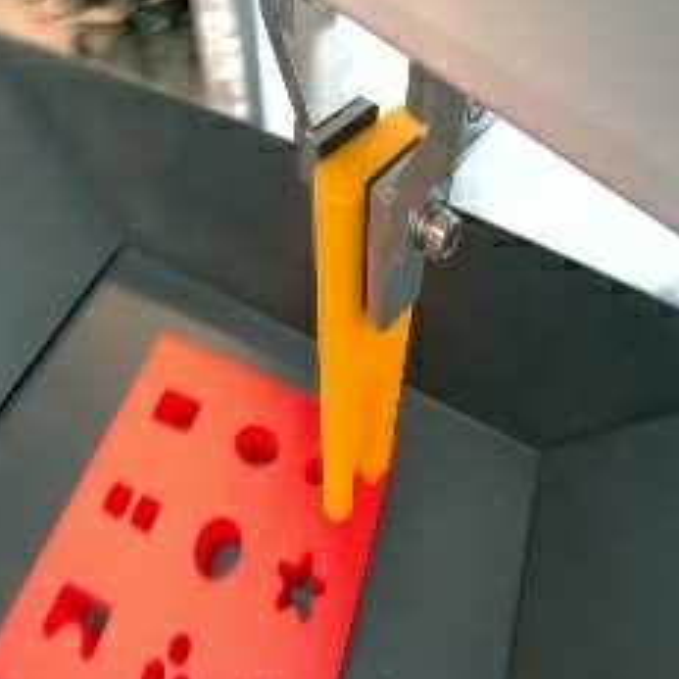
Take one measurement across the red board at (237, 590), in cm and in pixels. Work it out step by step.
Physical size ≈ 22.4 cm
Edges: (71, 502), (341, 646)
Size in pixels = √((341 - 71)² + (646 - 502)²) = 306 px
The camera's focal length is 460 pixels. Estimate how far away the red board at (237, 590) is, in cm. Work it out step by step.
Distance from the camera = focal length · physical size / size in pixels = 460 · 22.4 / 306 = 33.7 cm
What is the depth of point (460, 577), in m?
0.394
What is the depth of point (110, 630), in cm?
31.9
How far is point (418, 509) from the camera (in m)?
0.418
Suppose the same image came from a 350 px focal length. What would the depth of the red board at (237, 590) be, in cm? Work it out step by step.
Distance from the camera = focal length · physical size / size in pixels = 350 · 22.4 / 306 = 25.6 cm
